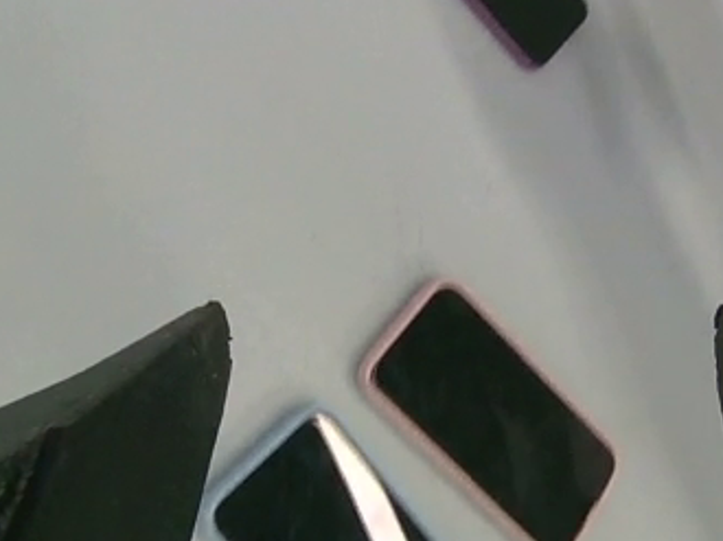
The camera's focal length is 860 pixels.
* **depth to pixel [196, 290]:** 39.6cm.
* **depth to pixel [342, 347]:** 41.9cm.
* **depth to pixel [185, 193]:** 40.0cm.
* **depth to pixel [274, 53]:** 43.1cm.
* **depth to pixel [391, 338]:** 42.1cm.
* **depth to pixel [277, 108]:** 42.6cm.
